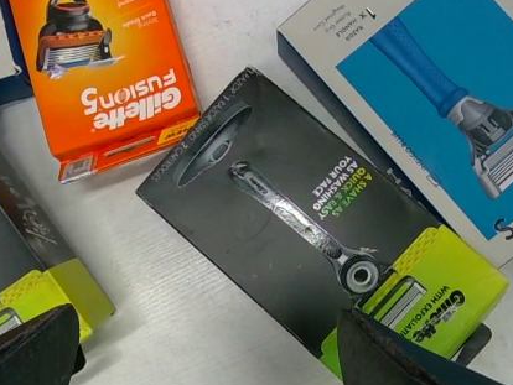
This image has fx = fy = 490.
As the camera sees it, on which side, right or left, is the orange pack seen at (102, 50) free to be touched without a sideways swipe also catching the black-and-lime pack seen at (309, 228)?
Left.

Turning the image 90 degrees counterclockwise, in which half would the orange pack seen at (102, 50) land, top or bottom?
Bottom.

Tearing strips off a print of this image starting at its top, which of the black-and-lime pack seen at (309, 228) or the orange pack seen at (102, 50) is torn away first?
The orange pack.

